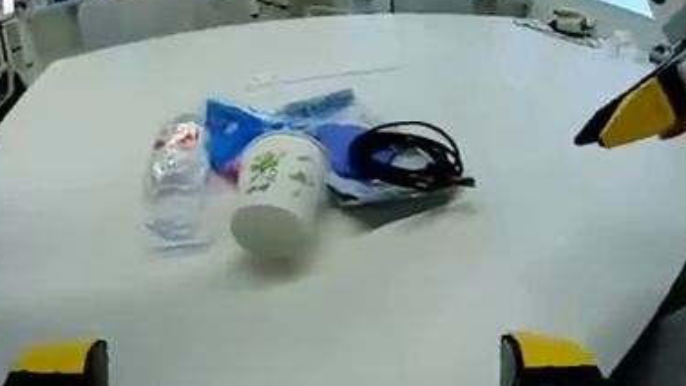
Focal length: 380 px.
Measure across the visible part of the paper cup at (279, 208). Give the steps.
Actual size: about 9.8 cm
Endpoints: (272, 258), (290, 132)
Apparent size = sqrt((290 - 272)^2 + (258 - 132)^2) = 127 px
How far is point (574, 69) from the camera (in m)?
0.77
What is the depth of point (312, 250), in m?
0.28
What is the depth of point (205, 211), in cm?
32.7
